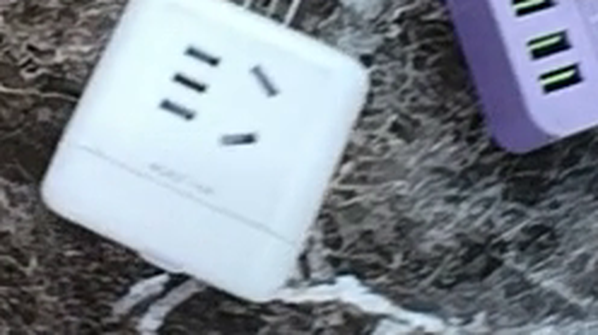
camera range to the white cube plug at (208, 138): 17 centimeters
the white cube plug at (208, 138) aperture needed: 6 centimeters
